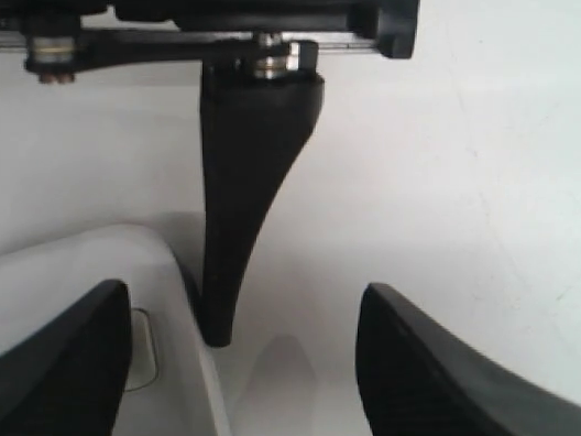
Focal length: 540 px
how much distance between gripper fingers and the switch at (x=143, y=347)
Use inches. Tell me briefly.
Measured at the fingertips, my distance to the switch at (x=143, y=347) is 0.9in.
